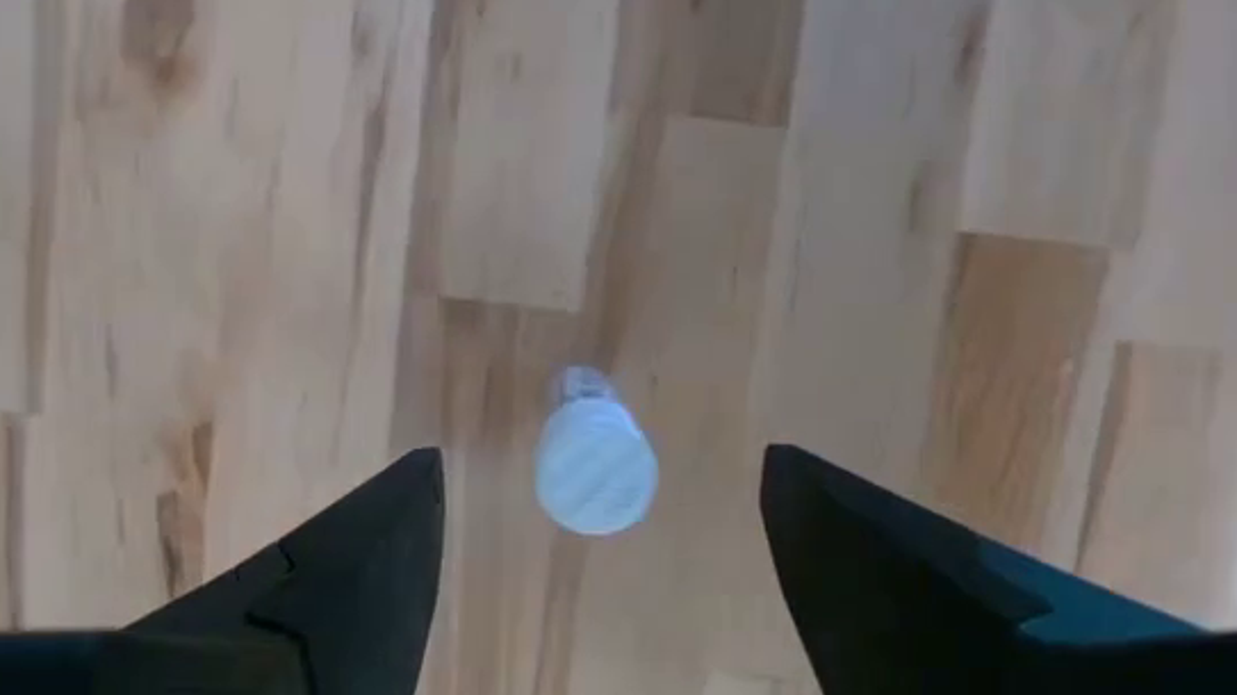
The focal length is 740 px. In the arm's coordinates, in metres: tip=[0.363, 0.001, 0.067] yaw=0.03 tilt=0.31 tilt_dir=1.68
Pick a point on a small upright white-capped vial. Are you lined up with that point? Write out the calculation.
Small upright white-capped vial: at (595, 468)
Spot straight below the gripper: (616, 472)
Error right in the picture ≈ -0.004 m
Error up in the picture ≈ 0.003 m
Picture right, in the arm's axes = (cos(yaw), sin(yaw)) = (cos(0.03), sin(0.03)) = (1.000, 0.030)
Picture up, in the arm's axes = (-sin(yaw), cos(yaw)) = (-0.030, 1.000)
Move = error right × picture right + error up × picture up = -0.004 × (1.000, 0.030) + 0.003 × (-0.030, 1.000) = (-0.004, 0.003) m
New position = tip + move = (0.363, 0.001) + (-0.004, 0.003) = (0.359, 0.004) m
Distance to move = √((-0.004)² + 0.003²) = 0.005 m
Lined up (within 0.02 m)? 0.005 < 0.02, so yes
